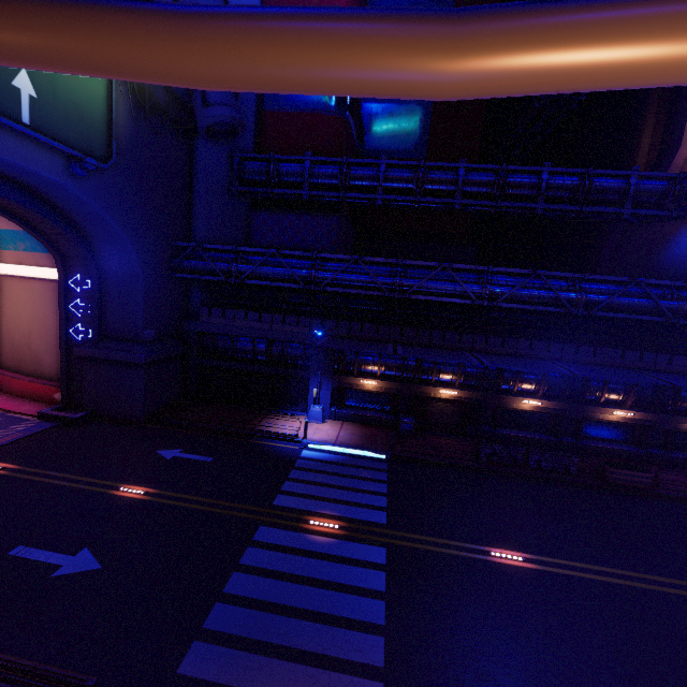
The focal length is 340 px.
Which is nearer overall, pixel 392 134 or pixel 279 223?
pixel 279 223

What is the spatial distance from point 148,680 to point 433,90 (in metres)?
11.1

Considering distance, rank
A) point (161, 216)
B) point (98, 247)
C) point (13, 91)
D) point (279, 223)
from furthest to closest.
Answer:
point (279, 223) → point (161, 216) → point (98, 247) → point (13, 91)

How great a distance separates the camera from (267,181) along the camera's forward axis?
76.8ft

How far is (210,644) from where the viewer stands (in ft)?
27.0

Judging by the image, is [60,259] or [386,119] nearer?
[60,259]

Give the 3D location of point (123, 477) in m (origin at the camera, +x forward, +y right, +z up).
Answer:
(14.66, -9.37, -5.71)

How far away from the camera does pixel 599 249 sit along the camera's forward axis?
27.5 m

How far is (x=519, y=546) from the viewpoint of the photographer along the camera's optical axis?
12.6 metres

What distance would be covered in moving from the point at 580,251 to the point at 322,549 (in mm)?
34078

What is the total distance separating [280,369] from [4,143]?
1594cm

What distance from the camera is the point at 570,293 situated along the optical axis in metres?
18.8

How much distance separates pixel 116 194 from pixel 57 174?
306 cm

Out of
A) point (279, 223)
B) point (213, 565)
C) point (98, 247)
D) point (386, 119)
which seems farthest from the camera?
point (386, 119)

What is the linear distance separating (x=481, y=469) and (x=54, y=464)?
66.8ft

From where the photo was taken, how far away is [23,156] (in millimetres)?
12648

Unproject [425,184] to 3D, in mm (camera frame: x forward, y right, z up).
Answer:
(22422, 5360, 10405)

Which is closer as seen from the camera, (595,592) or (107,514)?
(595,592)

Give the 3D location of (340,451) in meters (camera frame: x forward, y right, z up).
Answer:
(18.80, -0.15, -5.90)

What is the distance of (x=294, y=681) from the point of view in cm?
762

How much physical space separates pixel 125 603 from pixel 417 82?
12612mm

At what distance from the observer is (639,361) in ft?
66.0

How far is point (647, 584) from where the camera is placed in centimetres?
1138
